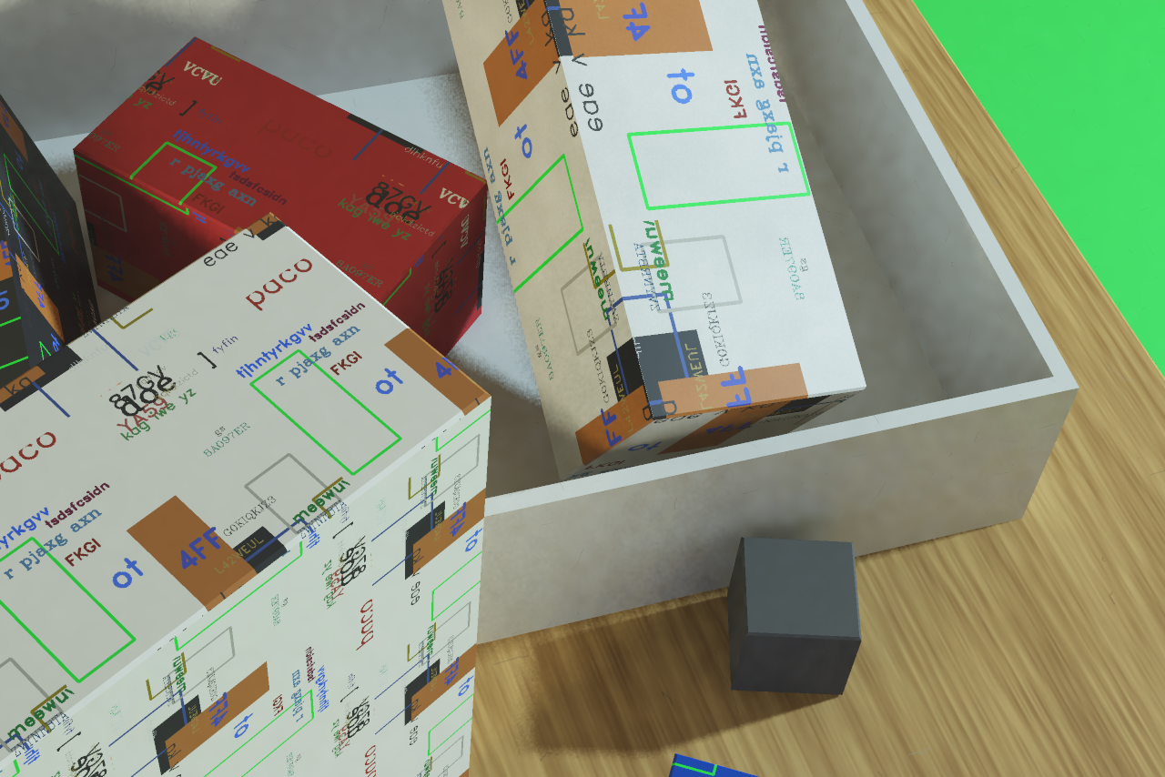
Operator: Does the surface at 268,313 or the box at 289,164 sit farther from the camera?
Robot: the box at 289,164
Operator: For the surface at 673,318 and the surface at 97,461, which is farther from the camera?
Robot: the surface at 673,318
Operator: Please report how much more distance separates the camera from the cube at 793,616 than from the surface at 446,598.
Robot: about 9.7in
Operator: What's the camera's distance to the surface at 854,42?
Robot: about 29.6in
